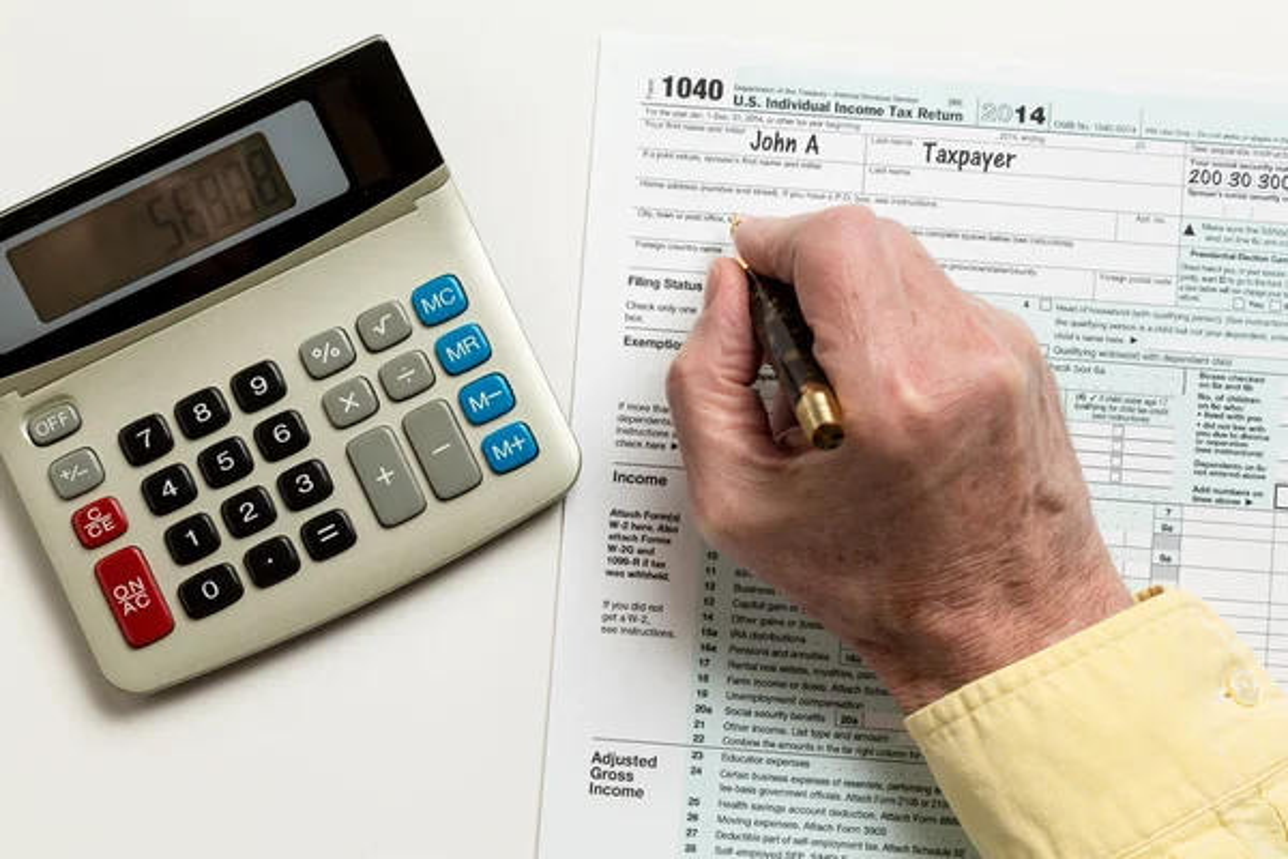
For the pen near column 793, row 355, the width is 0.012 m.
